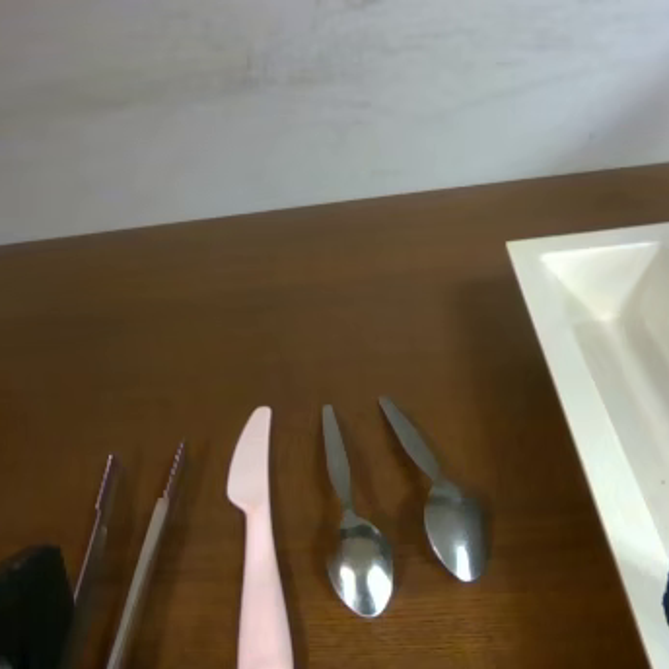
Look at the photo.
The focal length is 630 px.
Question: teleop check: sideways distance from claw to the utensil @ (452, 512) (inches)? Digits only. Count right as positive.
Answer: 1.4

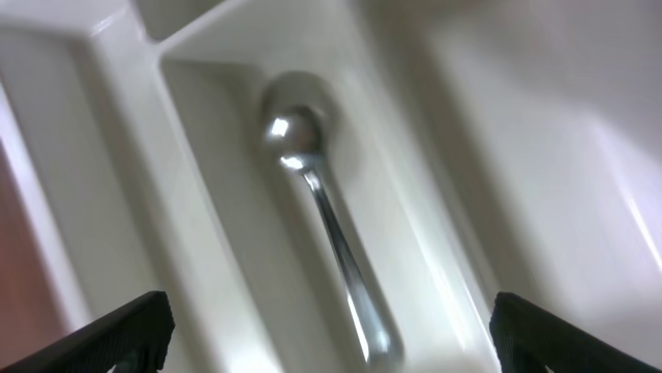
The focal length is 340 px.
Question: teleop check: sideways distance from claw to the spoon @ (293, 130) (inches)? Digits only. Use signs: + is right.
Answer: -0.8

